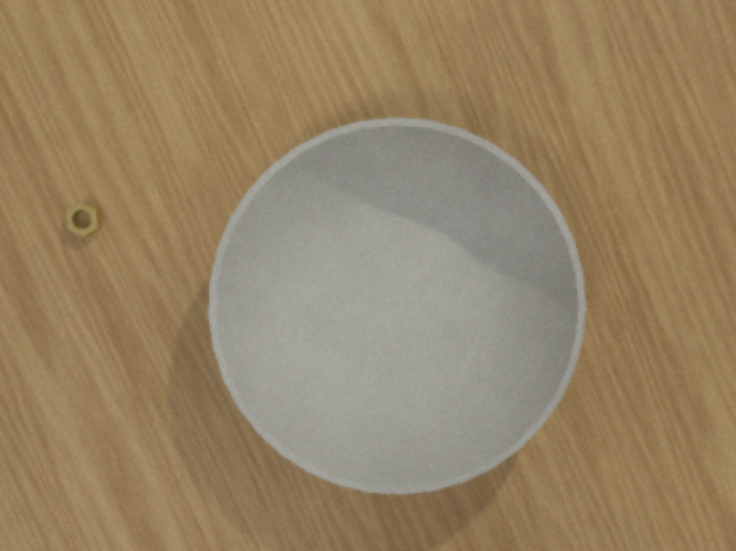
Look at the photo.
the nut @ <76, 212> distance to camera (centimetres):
40.1
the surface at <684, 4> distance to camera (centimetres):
39.9
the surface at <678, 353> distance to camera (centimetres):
40.4
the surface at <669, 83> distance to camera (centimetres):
40.0
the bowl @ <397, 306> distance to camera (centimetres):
40.1
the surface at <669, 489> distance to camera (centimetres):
40.6
